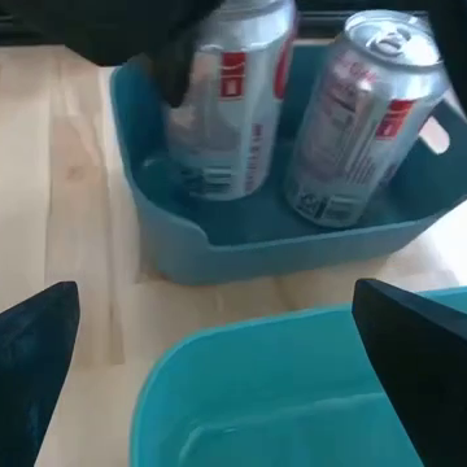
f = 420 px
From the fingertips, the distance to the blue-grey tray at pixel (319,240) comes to 132 mm.
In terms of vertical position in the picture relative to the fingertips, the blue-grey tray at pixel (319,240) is further up.
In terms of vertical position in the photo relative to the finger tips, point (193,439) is further down.
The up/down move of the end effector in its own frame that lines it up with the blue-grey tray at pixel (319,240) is 27 mm down.
